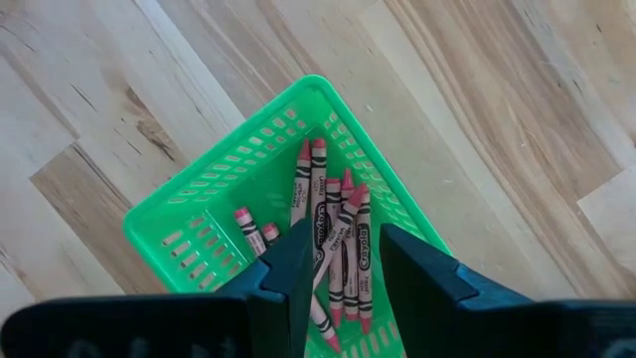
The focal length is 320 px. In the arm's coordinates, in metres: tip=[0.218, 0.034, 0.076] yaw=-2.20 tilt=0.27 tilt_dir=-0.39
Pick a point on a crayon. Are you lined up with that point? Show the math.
Crayon: pixel (363, 219)
Spot straight below the gripper: (352, 199)
Offset right in the image ≈ 0.007 m
Offset up in the image ≈ -0.013 m
Image right, in the arm's axes = (cos(yaw), sin(yaw)) = (cos(-2.20), sin(-2.20)) = (-0.589, -0.808)
Image up, in the arm's axes = (-sin(yaw), cos(yaw)) = (0.808, -0.589)
Move = offset right × image right + offset up × image up = 0.007 × (-0.589, -0.808) + (-0.013) × (0.808, -0.589) = (-0.015, 0.002) m
Goal = tip + move = (0.218, 0.034) + (-0.015, 0.002) = (0.203, 0.036) m
Length of the move = √((-0.015)² + 0.002²) = 0.015 m
Lined up (within 0.02 m)? 0.015 < 0.02, so yes
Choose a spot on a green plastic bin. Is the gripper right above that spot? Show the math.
Green plastic bin: pixel (182, 230)
Spot straight below the gripper: (352, 199)
Offset right in the image ≈ -0.090 m
Offset up in the image ≈ -0.015 m
Image right, in the arm's axes = (cos(yaw), sin(yaw)) = (cos(-2.20), sin(-2.20)) = (-0.589, -0.808)
Image up, in the arm's axes = (-sin(yaw), cos(yaw)) = (0.808, -0.589)
Move = offset right × image right + offset up × image up = -0.090 × (-0.589, -0.808) + (-0.015) × (0.808, -0.589) = (0.041, 0.082) m
Goal = tip + move = (0.218, 0.034) + (0.041, 0.082) = (0.259, 0.116) m
Length of the move = √(0.041² + 0.082²) = 0.092 m
Lined up (within 0.02 m)? 0.092 ≥ 0.02, so no
